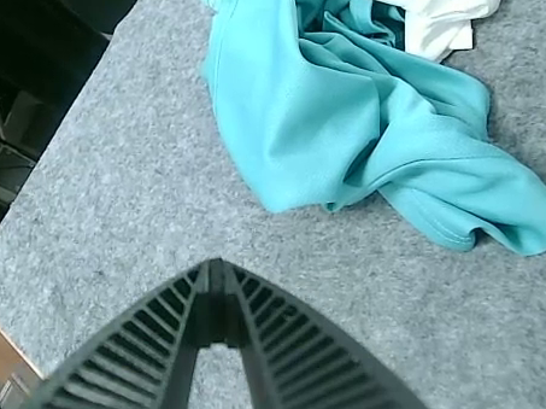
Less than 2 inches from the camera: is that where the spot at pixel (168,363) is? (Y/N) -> N.
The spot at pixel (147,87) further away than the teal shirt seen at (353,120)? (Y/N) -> Y.
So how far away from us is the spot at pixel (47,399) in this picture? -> 3.4 inches.
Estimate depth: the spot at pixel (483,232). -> 9.6 inches.
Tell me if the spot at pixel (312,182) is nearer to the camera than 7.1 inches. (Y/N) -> N.
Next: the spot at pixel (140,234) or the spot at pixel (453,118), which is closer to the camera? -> The spot at pixel (453,118).
